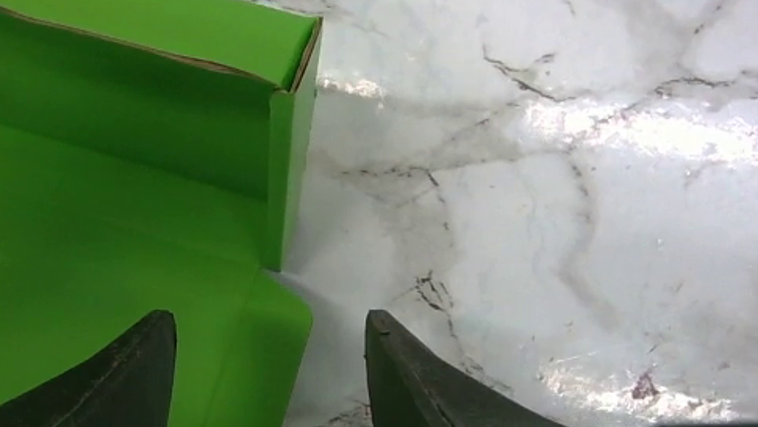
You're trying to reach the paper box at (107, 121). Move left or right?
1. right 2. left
2.
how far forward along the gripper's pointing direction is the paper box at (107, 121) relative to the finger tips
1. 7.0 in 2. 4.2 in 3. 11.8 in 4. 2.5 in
4.
